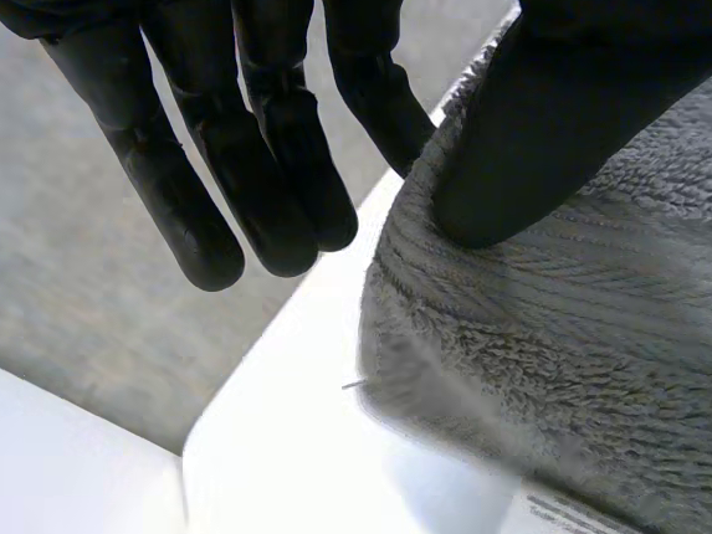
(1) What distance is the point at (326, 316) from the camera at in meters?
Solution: 0.553
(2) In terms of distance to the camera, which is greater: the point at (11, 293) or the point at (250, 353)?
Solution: point at (250, 353)
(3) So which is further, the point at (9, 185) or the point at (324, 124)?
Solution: point at (324, 124)
